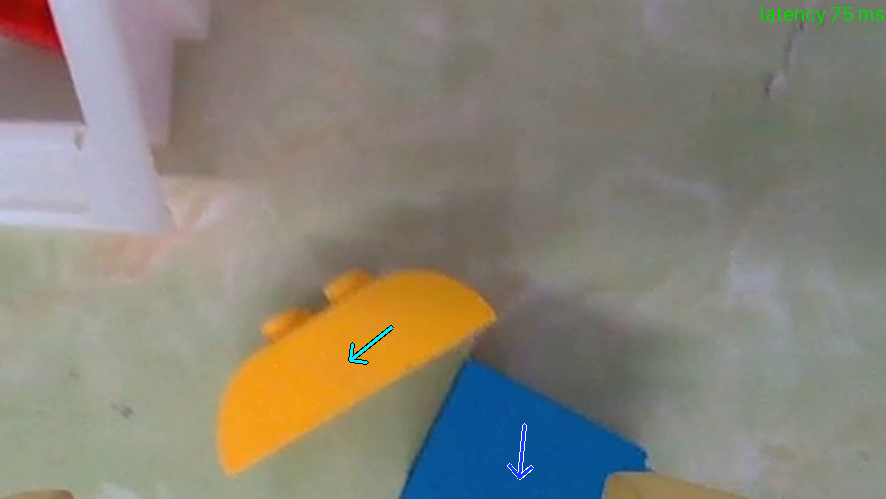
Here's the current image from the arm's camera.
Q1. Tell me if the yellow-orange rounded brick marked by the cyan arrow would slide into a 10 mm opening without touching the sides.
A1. no

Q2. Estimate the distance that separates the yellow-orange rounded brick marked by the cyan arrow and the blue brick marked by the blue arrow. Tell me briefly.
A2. 40 mm

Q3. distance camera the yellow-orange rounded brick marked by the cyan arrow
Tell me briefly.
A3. I'd estimate 178 mm.

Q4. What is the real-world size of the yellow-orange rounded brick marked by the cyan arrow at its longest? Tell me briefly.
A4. That's around 57 mm.

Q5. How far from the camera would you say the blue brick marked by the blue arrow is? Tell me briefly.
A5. 170 mm or so.

